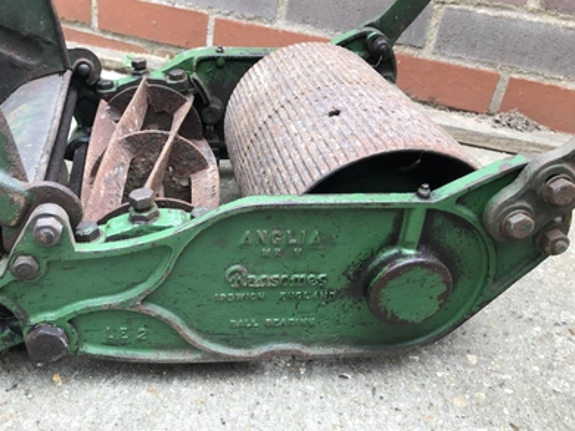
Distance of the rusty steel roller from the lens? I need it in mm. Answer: 888
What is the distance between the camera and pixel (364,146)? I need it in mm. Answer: 853
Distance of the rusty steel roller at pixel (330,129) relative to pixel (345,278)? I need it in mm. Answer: 128
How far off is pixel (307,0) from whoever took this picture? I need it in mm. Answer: 1301
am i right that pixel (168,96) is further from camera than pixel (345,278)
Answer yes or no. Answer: yes
